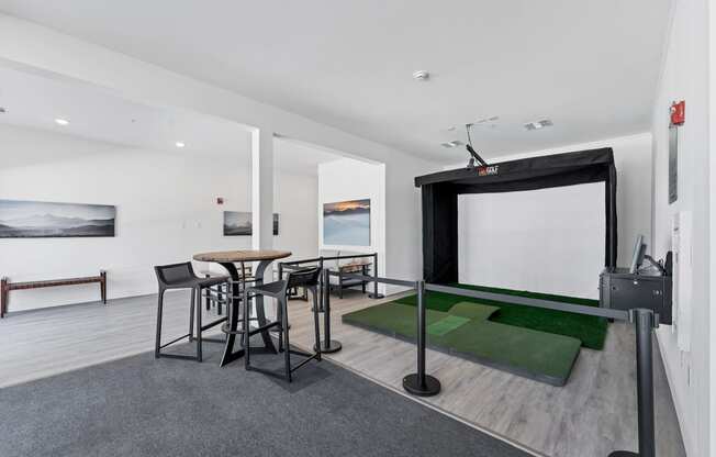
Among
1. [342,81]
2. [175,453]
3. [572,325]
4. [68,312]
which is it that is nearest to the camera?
[175,453]

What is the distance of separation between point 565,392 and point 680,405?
650mm

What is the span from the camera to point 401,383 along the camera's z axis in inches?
101

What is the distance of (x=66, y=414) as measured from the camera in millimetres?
2117

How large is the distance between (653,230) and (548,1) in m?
3.60

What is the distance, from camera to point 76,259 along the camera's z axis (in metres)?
5.40

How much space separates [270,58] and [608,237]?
506 centimetres

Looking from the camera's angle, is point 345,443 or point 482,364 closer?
point 345,443

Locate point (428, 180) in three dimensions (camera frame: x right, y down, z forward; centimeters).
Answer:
(147, -99, 627)

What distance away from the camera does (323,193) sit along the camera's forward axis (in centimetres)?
743

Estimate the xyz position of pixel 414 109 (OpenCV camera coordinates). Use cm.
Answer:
(78, -165, 419)

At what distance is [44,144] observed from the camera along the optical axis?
5.10 m

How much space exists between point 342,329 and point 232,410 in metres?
1.94

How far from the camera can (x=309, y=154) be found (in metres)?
6.50

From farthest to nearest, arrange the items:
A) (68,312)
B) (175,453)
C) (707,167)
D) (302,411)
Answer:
1. (68,312)
2. (302,411)
3. (175,453)
4. (707,167)

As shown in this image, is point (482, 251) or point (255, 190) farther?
point (482, 251)

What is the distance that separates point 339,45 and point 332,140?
7.13 feet

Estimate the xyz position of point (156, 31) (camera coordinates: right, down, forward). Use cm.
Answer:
(-171, -167, 256)

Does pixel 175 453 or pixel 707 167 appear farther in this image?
pixel 175 453

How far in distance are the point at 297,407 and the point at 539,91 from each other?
418 cm

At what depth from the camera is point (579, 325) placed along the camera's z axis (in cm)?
410

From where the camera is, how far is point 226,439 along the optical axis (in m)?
1.88

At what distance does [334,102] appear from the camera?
397 cm
